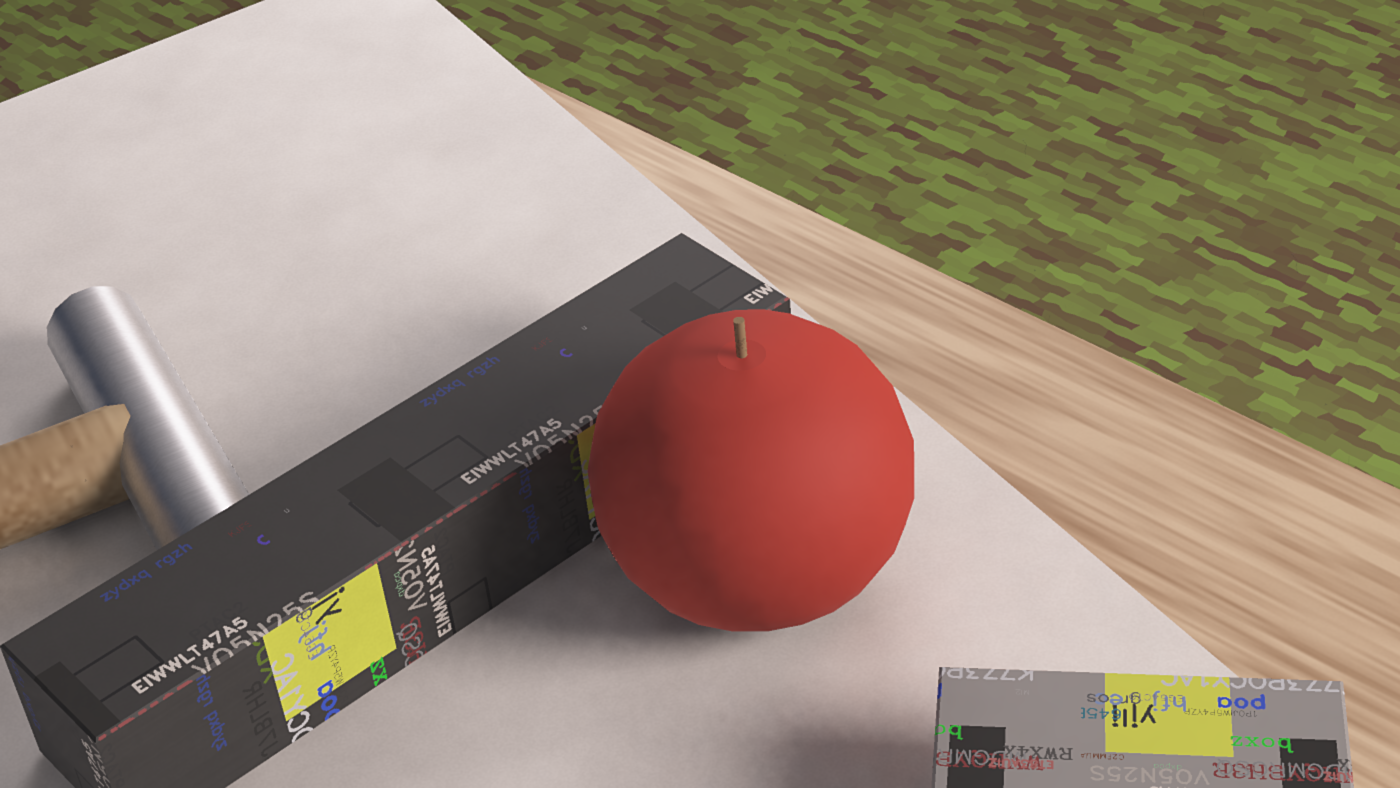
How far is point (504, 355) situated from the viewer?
618mm

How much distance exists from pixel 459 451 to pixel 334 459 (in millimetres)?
31

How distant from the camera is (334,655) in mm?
570

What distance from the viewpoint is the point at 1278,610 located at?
58.3 cm

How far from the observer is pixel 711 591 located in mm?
555

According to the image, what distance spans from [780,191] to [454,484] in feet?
4.08

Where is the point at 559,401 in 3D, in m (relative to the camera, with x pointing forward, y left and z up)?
(0.603, 0.035, -0.002)

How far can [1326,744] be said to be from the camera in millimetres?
516

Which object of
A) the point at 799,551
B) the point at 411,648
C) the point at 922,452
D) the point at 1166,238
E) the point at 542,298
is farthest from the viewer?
the point at 1166,238

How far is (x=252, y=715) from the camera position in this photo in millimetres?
560

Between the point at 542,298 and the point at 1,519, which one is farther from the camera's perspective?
the point at 542,298

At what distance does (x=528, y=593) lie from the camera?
1.991ft

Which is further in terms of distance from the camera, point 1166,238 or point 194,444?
point 1166,238

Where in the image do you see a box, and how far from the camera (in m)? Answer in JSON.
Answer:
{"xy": [354, 550], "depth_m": 0.568}

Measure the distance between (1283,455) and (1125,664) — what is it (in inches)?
3.34

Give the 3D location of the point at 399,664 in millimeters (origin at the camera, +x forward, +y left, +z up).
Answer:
(588, 72, -65)

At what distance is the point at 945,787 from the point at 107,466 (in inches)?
9.48

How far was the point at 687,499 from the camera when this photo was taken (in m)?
0.55
